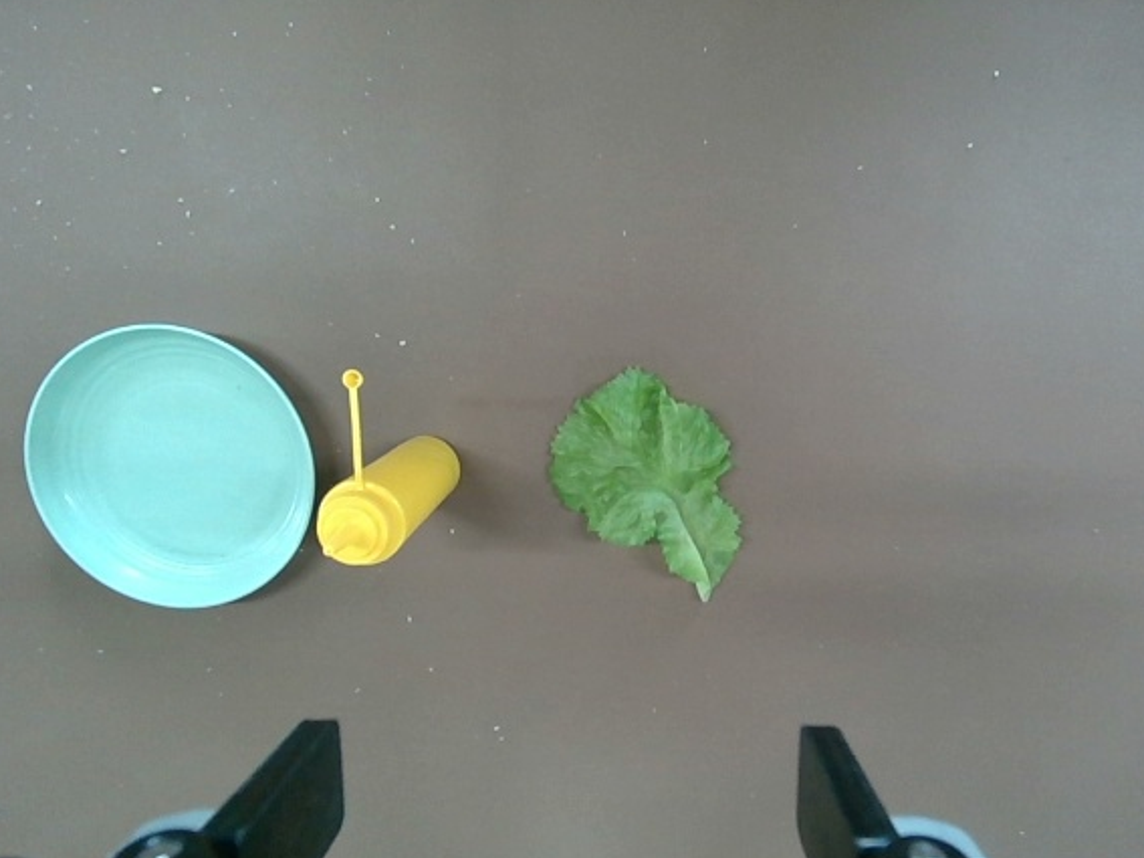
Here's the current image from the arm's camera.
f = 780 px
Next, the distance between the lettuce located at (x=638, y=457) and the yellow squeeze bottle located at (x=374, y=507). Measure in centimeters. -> 19.5 cm.
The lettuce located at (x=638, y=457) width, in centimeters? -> 14.3 cm.
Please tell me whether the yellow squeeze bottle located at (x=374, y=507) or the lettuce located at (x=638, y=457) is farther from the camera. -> The lettuce.
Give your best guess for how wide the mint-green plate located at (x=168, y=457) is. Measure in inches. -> 7.8 in.
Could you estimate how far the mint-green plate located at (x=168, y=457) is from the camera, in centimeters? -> 54.9 cm.
